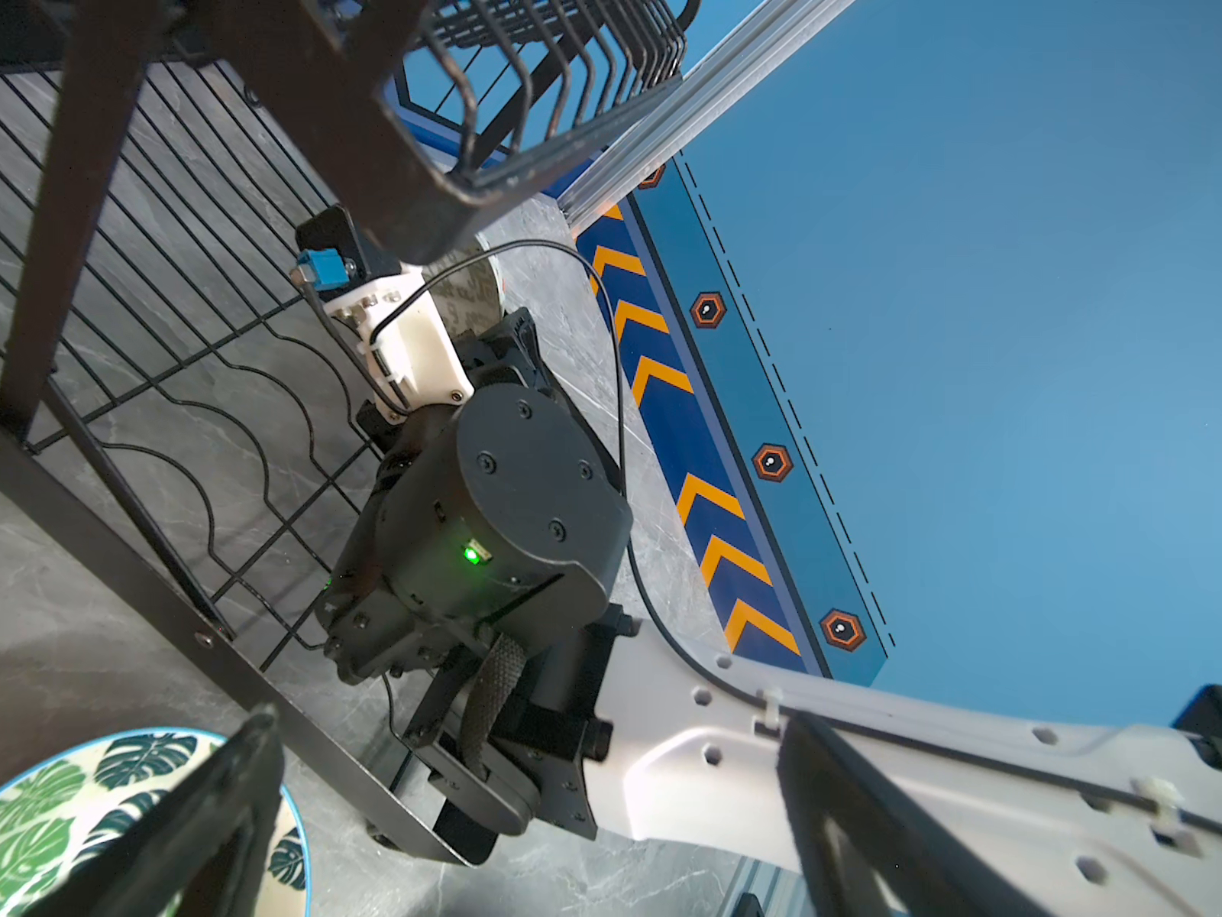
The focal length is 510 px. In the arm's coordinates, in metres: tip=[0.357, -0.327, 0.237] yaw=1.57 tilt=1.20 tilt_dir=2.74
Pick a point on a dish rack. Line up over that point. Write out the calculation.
Dish rack: at (67, 205)
Spot straight below the gripper: (183, 775)
Gap right in the image ~ -0.098 m
Gap up in the image ~ 0.086 m
Image right, in the arm's axes = (cos(yaw), sin(yaw)) = (cos(1.57), sin(1.57)) = (0.001, 1.000)
Image up, in the arm's axes = (-sin(yaw), cos(yaw)) = (-1.000, 0.001)
Move = gap right * image right + gap up * image up = -0.098 * (0.001, 1.000) + 0.086 * (-1.000, 0.001) = (-0.086, -0.098) m
Target = tip + move = (0.357, -0.327) + (-0.086, -0.098) = (0.271, -0.425) m
Length of the move = sqrt((-0.086)**2 + (-0.098)**2) = 0.130 m
Lined up before the move (within 0.02 m)? 0.130 >= 0.02, so no
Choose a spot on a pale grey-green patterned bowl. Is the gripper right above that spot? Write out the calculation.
Pale grey-green patterned bowl: at (72, 804)
Spot straight below the gripper: (183, 775)
Gap right in the image ~ -0.038 m
Gap up in the image ~ -0.010 m
Image right, in the arm's axes = (cos(yaw), sin(yaw)) = (cos(1.57), sin(1.57)) = (0.001, 1.000)
Image up, in the arm's axes = (-sin(yaw), cos(yaw)) = (-1.000, 0.001)
Move = gap right * image right + gap up * image up = -0.038 * (0.001, 1.000) + (-0.010) * (-1.000, 0.001) = (0.010, -0.038) m
Target = tip + move = (0.357, -0.327) + (0.010, -0.038) = (0.367, -0.365) m
Length of the move = sqrt(0.010**2 + (-0.038)**2) = 0.039 m
Lined up (within 0.02 m)? 0.039 >= 0.02, so no
